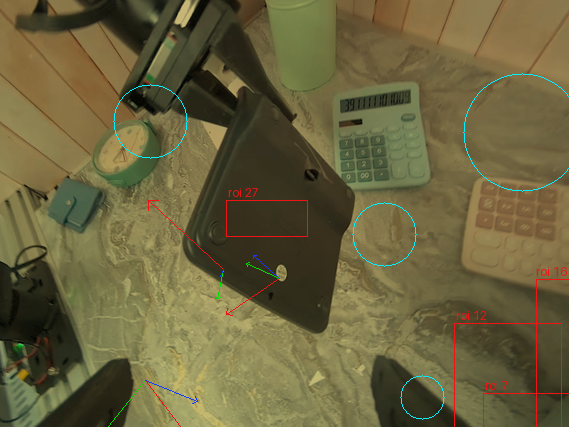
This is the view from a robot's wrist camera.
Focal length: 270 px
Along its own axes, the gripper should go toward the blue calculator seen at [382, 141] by 182mm right and 3mm up.
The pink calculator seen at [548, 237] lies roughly 373mm from the fingertips.
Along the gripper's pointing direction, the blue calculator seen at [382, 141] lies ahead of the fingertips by 335mm.
